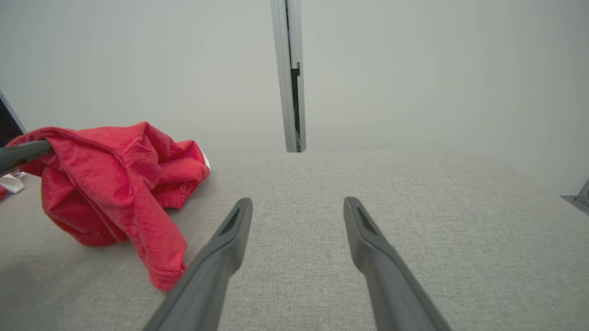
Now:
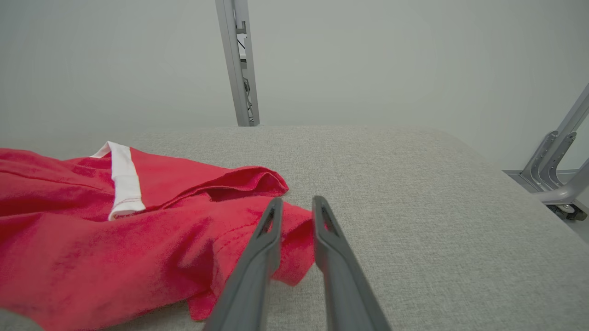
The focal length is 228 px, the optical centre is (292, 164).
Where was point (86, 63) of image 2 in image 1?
[164, 99]
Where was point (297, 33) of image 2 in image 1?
[344, 70]
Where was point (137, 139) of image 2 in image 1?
[216, 162]
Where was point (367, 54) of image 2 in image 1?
[410, 85]
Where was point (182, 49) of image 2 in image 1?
[244, 86]
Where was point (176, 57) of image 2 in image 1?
[238, 93]
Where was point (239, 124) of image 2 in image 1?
[288, 150]
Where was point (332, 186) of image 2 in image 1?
[394, 205]
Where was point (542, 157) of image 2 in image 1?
out of view
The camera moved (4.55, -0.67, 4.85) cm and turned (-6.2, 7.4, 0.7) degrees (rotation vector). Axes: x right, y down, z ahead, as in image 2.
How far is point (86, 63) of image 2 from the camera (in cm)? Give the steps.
Same point in image 1: (164, 99)
Lens distortion: too large to triangulate
Depth by eye ~ 55.0 cm
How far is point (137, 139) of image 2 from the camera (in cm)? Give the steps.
Same point in image 1: (216, 162)
Lens distortion: small
With the camera's turn undone = (216, 162) rotated by (6.2, -7.4, -0.7) degrees = (181, 138)
Disparity in x = 181 - 137 = 44 px
Pixels from centre = 181 - 292 = -111 px
Depth = (focal length * move right - pixels from centre * move ahead) / disparity = (228 * 4.55 - (-111) * 4.85) / 44 = (1037.4 - (-538.35)) / 44 = 1575.75 / 44 = 35.8 cm
